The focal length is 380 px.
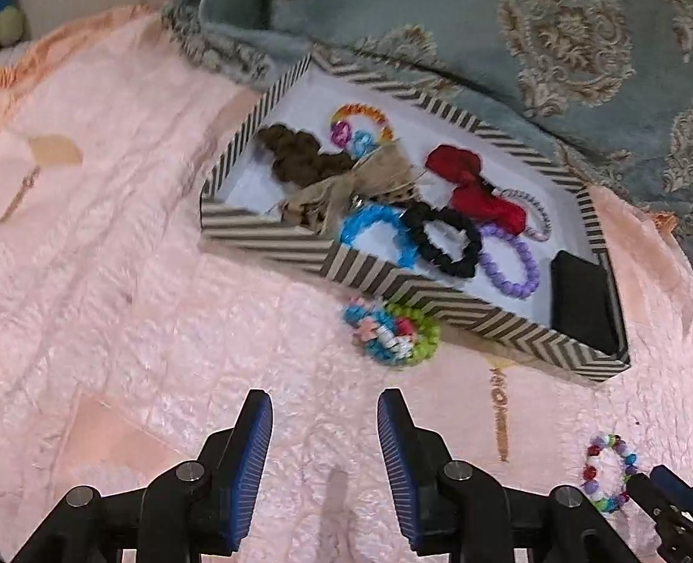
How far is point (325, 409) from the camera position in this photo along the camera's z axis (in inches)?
7.17

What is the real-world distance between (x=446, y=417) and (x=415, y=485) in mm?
137

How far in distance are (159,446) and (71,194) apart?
0.625ft

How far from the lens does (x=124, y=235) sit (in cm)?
18.3

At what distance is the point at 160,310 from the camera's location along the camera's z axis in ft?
0.586

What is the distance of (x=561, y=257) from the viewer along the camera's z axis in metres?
0.288

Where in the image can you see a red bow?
(473, 187)

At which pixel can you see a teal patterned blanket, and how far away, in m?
(509,3), 0.313 m

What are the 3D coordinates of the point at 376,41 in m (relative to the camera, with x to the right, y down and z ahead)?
(0.036, -0.268, 0.357)

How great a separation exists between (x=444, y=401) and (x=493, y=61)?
0.372 metres

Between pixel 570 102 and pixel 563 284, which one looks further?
pixel 570 102

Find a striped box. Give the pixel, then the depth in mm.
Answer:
[375, 275], 209 mm

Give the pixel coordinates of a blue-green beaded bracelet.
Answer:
(390, 331)

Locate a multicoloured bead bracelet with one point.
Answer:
[608,471]

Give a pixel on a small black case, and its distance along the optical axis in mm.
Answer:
[586, 297], 247 mm

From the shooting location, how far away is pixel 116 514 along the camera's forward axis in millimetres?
60

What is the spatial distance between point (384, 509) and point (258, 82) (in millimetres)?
366

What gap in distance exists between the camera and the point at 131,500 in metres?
0.065

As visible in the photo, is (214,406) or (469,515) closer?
(469,515)

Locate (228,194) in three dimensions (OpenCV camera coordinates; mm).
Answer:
(-77, -58, 235)

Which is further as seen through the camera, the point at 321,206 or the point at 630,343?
the point at 630,343

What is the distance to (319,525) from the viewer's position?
14.8 centimetres

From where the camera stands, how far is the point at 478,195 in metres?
0.290
